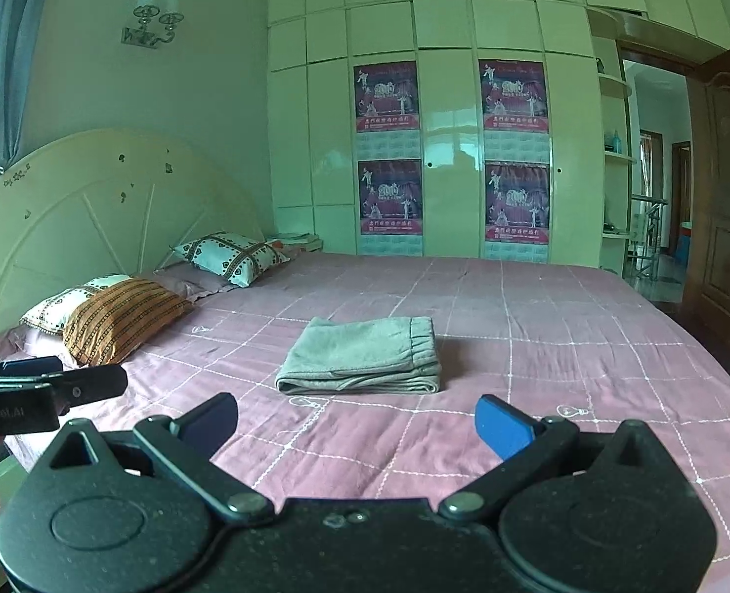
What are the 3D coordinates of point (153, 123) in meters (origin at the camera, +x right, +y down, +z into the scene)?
(-0.933, -0.781, 1.306)

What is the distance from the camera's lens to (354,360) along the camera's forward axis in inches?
27.02

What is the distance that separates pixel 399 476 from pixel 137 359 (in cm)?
68.0

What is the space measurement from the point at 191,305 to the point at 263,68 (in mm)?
1845

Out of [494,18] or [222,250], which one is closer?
[222,250]

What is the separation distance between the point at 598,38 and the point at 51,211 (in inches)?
126.03

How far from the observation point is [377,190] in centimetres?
215.9

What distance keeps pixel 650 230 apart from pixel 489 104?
9.797 ft

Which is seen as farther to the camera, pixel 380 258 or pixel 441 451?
pixel 380 258

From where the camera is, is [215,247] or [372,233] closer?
[215,247]

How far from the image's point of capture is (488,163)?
1919 mm

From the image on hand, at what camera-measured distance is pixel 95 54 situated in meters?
0.927

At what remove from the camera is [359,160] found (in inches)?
83.88

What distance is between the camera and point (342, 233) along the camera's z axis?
2.306 metres

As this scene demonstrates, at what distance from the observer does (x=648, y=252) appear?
143.54 inches

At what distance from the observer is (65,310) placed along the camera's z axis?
70.3 cm

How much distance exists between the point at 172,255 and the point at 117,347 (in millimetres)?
858

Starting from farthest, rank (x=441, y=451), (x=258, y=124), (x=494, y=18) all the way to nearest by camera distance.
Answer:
(x=258, y=124) → (x=494, y=18) → (x=441, y=451)

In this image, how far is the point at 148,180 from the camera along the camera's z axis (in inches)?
51.29

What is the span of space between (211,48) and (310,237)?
1328mm

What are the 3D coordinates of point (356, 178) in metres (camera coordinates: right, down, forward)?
(-0.050, -0.724, 2.171)

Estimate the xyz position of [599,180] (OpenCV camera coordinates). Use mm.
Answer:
(1351, -684, 1736)

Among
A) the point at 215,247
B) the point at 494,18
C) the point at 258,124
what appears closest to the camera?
the point at 215,247
